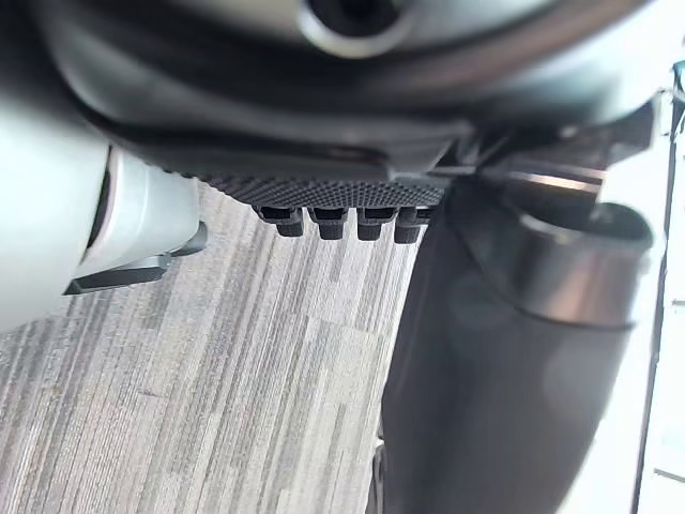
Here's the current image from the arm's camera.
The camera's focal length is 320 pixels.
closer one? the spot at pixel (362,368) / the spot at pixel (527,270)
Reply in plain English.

Going with the spot at pixel (527,270).

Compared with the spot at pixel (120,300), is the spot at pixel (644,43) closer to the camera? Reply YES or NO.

YES

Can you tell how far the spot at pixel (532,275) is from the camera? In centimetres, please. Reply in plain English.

It's about 4.8 cm away.

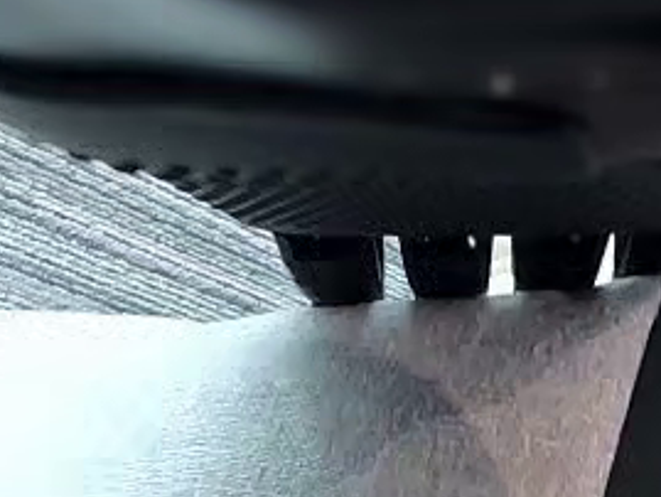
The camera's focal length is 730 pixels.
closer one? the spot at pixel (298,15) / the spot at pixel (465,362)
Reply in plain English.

Going with the spot at pixel (298,15).

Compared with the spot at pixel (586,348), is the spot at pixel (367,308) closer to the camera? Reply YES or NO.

NO

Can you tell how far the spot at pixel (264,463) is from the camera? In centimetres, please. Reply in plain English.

It's about 12.5 cm away.

